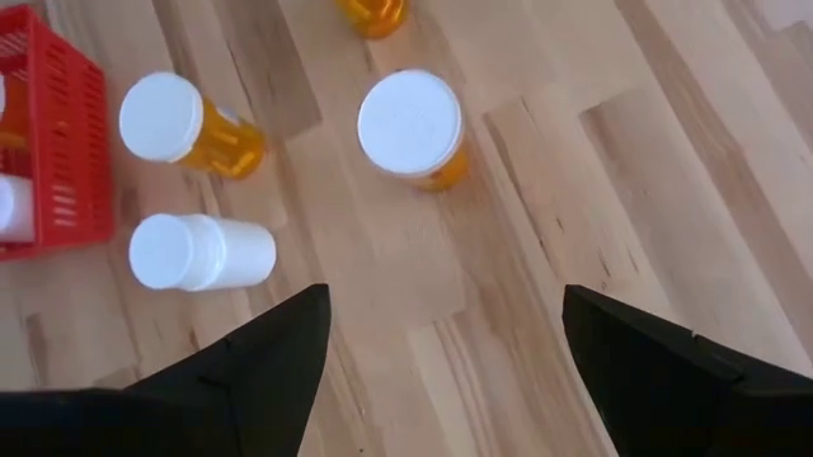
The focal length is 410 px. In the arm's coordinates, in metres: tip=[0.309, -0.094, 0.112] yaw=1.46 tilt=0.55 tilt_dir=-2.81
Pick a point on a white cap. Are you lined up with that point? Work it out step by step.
White cap: pixel (410, 114)
Where the gripper would land: (489, 292)
Offset right in the picture ~ -0.025 m
Offset up in the picture ~ 0.076 m
Picture right, in the arm's axes = (cos(yaw), sin(yaw)) = (cos(1.46), sin(1.46)) = (0.111, 0.994)
Picture up, in the arm's axes = (-sin(yaw), cos(yaw)) = (-0.994, 0.111)
Move = offset right * picture right + offset up * picture up = -0.025 * (0.111, 0.994) + 0.076 * (-0.994, 0.111) = (-0.078, -0.016) m
Goal = tip + move = (0.309, -0.094) + (-0.078, -0.016) = (0.231, -0.110) m
Length of the move = sqrt((-0.078)**2 + (-0.016)**2) = 0.080 m
Lined up (within 0.02 m)? 0.080 >= 0.02, so no
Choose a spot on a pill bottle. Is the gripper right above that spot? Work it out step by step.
Pill bottle: pixel (196, 251)
Where the gripper would land: (489, 292)
Offset right in the picture ~ -0.129 m
Offset up in the picture ~ 0.020 m
Picture right, in the arm's axes = (cos(yaw), sin(yaw)) = (cos(1.46), sin(1.46)) = (0.111, 0.994)
Picture up, in the arm's axes = (-sin(yaw), cos(yaw)) = (-0.994, 0.111)
Move = offset right * picture right + offset up * picture up = -0.129 * (0.111, 0.994) + 0.020 * (-0.994, 0.111) = (-0.034, -0.126) m
Goal = tip + move = (0.309, -0.094) + (-0.034, -0.126) = (0.275, -0.220) m
Length of the move = sqrt((-0.034)**2 + (-0.126)**2) = 0.131 m
Lined up (within 0.02 m)? 0.131 >= 0.02, so no
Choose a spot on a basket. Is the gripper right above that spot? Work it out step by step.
Basket: pixel (64, 158)
Where the gripper would land: (489, 292)
Offset right in the picture ~ -0.253 m
Offset up in the picture ~ 0.082 m
Picture right, in the arm's axes = (cos(yaw), sin(yaw)) = (cos(1.46), sin(1.46)) = (0.111, 0.994)
Picture up, in the arm's axes = (-sin(yaw), cos(yaw)) = (-0.994, 0.111)
Move = offset right * picture right + offset up * picture up = -0.253 * (0.111, 0.994) + 0.082 * (-0.994, 0.111) = (-0.110, -0.242) m
Goal = tip + move = (0.309, -0.094) + (-0.110, -0.242) = (0.199, -0.336) m
Length of the move = sqrt((-0.110)**2 + (-0.242)**2) = 0.266 m
Lined up (within 0.02 m)? 0.266 >= 0.02, so no
